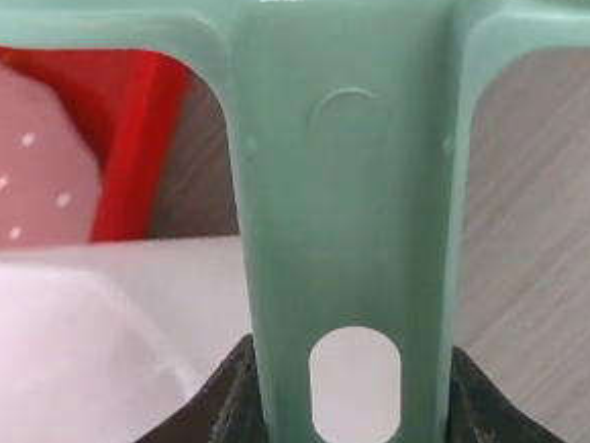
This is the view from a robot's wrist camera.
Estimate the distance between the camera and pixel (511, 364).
The image puts pixel (511, 364) at a depth of 45.3 centimetres.
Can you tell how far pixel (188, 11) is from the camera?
From the lens, pixel (188, 11) is about 8.2 centimetres away.
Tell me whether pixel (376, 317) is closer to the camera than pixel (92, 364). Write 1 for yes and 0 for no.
1
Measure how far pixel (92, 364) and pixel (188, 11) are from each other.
A straight line from pixel (92, 364) to pixel (188, 11) would be 14.7 centimetres long.
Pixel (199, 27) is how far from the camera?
In this image, the depth of pixel (199, 27) is roughly 8.3 centimetres.
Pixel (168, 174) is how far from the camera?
From the viewpoint of this photo, pixel (168, 174) is 50.7 centimetres away.
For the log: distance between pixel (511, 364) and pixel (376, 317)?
The vector from pixel (511, 364) to pixel (376, 317) has a length of 37.8 centimetres.
